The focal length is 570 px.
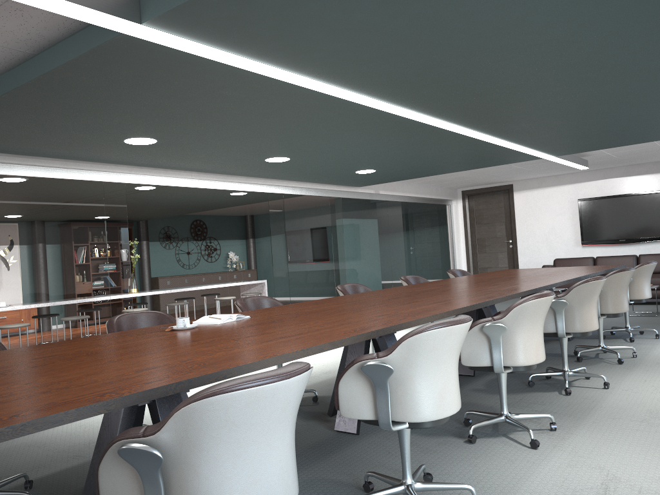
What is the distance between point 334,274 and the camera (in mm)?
8218

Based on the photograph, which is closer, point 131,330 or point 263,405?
point 263,405

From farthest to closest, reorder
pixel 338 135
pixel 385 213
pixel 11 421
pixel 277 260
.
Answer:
pixel 385 213, pixel 277 260, pixel 338 135, pixel 11 421

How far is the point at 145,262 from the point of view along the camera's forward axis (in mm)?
12232

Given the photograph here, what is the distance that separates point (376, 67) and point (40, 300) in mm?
3591

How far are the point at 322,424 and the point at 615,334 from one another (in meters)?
3.93

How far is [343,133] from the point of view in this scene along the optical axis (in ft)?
15.6

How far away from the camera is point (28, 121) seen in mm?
3736

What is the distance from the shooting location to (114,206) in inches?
218

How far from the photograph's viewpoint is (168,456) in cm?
130

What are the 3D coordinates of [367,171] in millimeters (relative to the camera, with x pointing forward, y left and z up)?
(6951, -451, 929)

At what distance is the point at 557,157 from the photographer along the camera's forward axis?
6.98 meters

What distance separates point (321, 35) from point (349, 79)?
0.71m

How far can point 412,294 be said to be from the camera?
4128 millimetres

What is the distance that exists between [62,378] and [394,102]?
2836mm

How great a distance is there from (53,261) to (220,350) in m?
3.62

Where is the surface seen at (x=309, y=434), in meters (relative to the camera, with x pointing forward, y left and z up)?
(3.30, 0.12, -1.08)

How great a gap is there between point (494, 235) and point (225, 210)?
5.94 metres

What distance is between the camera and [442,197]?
10891 millimetres

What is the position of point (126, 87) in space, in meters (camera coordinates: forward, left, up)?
(3.17, 1.13, 0.89)

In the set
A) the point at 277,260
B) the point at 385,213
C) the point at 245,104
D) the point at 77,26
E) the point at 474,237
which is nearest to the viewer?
the point at 77,26

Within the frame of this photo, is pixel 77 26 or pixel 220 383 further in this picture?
pixel 77 26

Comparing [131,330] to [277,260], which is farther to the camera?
[277,260]
